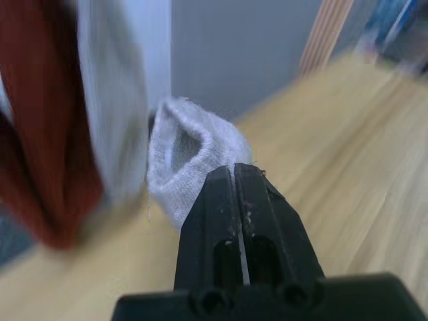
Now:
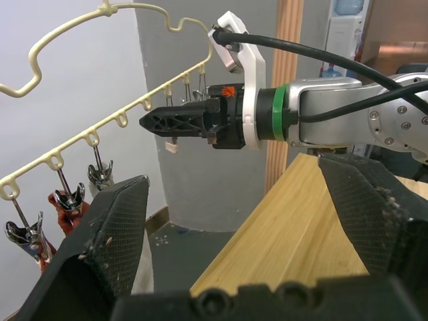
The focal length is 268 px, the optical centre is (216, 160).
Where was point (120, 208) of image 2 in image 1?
on the gripper
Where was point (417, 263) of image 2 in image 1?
on the gripper
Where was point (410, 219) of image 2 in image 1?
on the gripper
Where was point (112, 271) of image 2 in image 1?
on the gripper
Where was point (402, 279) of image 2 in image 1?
on the gripper
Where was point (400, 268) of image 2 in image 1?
on the gripper
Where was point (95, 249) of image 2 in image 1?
on the gripper
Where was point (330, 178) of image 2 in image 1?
on the gripper
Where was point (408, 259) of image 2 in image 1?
on the gripper
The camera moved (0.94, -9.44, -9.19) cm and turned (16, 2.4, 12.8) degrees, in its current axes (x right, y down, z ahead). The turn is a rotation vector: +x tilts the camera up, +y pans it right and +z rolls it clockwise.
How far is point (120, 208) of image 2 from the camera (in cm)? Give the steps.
Match in image 1: it moves with the camera, so can't triangulate
Depth by eye ≈ 7.8 cm
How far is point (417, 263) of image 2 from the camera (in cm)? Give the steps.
Match in image 1: it moves with the camera, so can't triangulate
Depth by eye ≈ 6.2 cm
